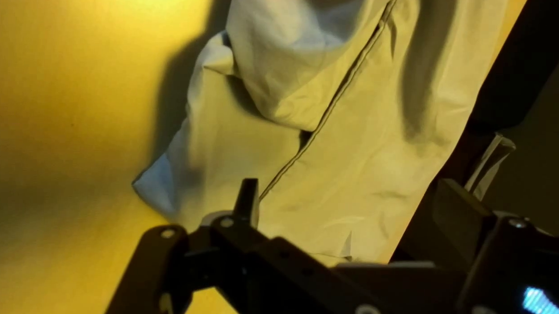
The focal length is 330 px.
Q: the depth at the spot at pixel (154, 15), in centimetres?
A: Roughly 16.3 cm.
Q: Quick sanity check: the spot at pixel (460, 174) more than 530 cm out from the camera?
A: no
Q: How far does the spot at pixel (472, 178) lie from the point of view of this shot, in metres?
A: That's 2.208 m.
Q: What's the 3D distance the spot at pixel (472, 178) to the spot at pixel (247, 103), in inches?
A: The distance is about 94.6 in.
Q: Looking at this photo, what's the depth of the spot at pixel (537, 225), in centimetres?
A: It's 212.4 cm away.
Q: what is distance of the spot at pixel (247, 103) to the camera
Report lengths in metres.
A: Somewhere near 0.209 m.
